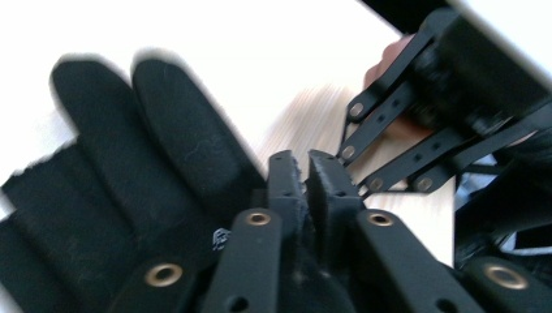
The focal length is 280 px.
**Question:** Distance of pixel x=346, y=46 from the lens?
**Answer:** 11.3 inches.

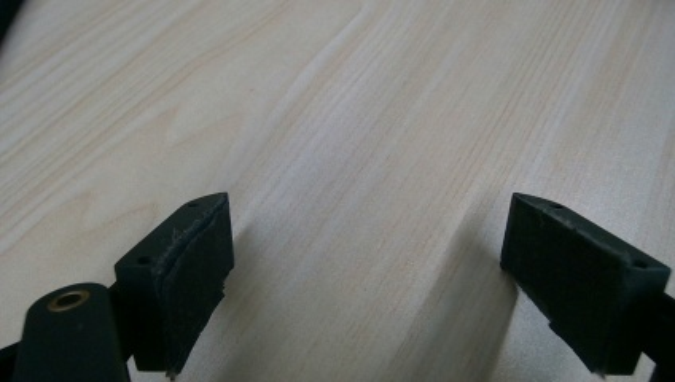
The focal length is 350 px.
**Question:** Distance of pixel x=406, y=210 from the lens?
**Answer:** 4.3 inches.

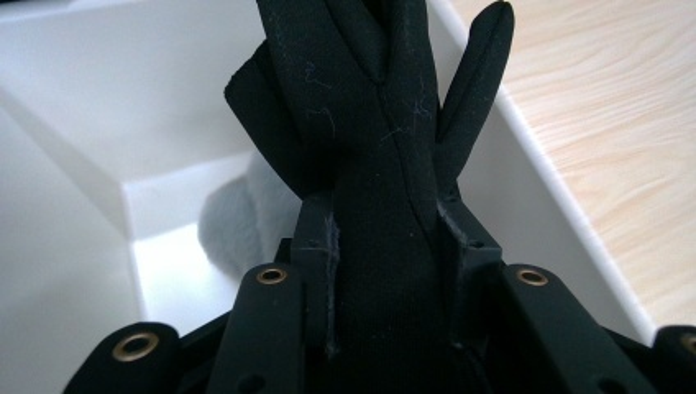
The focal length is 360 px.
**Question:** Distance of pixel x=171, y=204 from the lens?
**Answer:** 10.7 inches.

